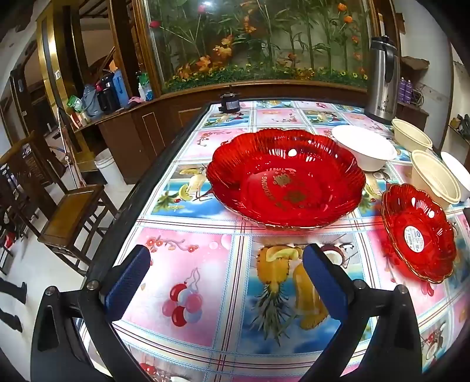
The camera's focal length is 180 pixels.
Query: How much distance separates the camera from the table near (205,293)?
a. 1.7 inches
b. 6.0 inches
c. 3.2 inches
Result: b
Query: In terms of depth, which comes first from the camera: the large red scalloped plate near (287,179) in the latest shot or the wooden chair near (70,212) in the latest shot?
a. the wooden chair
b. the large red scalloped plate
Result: b
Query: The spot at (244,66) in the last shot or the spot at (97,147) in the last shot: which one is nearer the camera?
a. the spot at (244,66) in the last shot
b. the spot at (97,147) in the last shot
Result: a
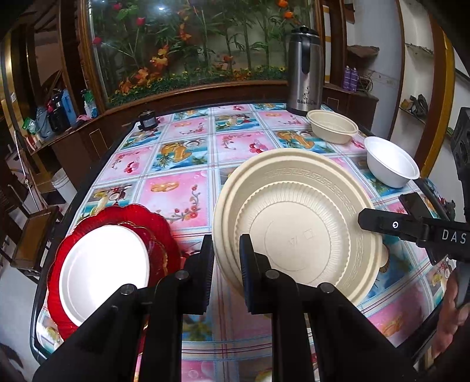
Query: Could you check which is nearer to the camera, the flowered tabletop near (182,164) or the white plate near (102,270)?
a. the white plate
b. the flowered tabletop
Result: a
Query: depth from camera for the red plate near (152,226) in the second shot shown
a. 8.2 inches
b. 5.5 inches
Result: a
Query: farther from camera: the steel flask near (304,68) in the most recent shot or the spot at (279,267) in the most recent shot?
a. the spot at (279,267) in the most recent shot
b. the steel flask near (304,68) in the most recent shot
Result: b
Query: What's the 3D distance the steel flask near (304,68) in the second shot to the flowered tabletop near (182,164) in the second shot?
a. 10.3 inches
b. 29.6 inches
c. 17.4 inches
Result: c
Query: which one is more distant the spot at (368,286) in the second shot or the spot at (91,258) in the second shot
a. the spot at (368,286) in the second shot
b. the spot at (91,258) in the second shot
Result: b
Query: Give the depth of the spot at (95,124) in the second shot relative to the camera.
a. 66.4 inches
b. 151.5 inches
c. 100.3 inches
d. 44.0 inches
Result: d
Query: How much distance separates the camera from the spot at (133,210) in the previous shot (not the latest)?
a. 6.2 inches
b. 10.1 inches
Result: b
